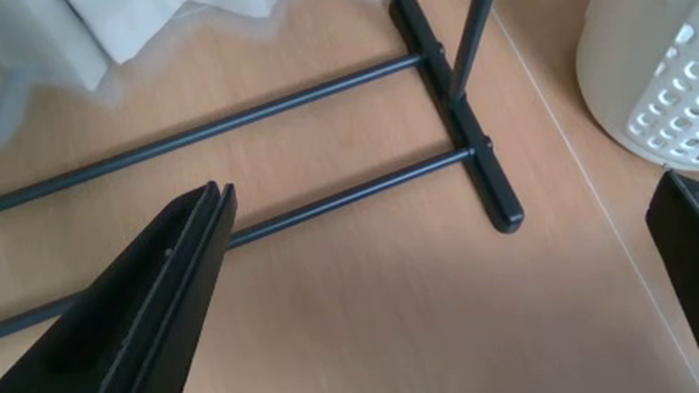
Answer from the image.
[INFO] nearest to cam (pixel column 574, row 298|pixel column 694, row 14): Pixel column 694, row 14.
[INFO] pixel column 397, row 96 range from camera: 865 mm.
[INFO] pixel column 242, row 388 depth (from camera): 725 mm.
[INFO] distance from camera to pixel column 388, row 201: 807 mm.
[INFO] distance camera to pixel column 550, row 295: 752 mm.
